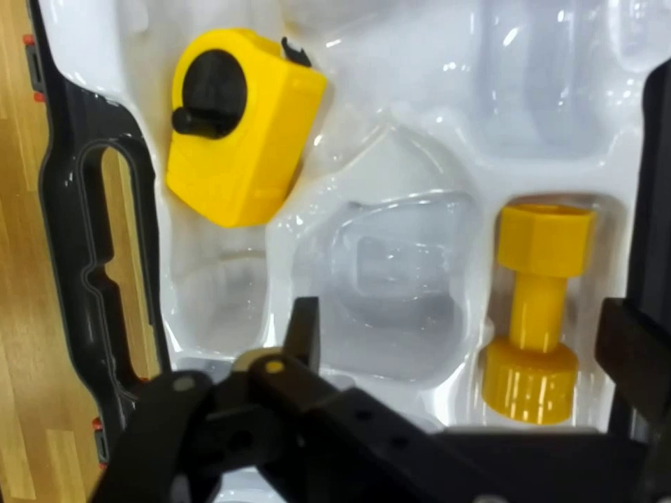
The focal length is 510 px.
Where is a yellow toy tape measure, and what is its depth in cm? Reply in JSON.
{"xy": [268, 133], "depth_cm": 16.5}
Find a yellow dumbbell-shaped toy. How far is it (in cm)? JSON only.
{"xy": [539, 307], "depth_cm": 15.0}
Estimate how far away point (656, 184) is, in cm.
14.3
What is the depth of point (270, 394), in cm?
10.6
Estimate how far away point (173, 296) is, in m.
0.189
